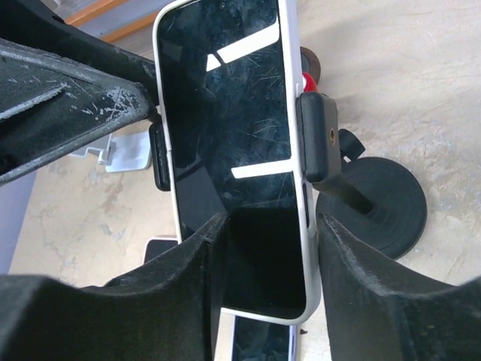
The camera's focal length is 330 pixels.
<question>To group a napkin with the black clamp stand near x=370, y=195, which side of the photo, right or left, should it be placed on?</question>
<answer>Right</answer>
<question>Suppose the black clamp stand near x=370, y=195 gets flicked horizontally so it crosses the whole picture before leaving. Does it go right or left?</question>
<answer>Left</answer>
